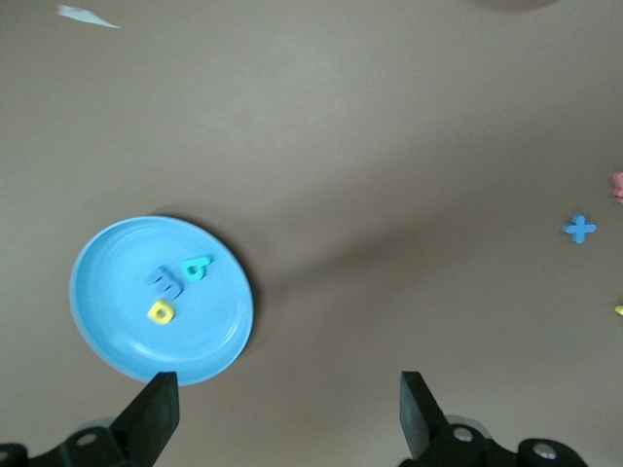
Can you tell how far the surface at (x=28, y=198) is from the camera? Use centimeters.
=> 40.2cm
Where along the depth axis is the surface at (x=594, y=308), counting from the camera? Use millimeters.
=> 417mm
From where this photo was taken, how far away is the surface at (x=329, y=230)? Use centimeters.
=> 40.3cm
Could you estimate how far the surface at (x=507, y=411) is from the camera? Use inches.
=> 17.7in
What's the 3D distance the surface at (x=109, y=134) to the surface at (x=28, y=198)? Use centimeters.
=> 11.8cm
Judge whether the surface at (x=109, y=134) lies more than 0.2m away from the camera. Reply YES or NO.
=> YES
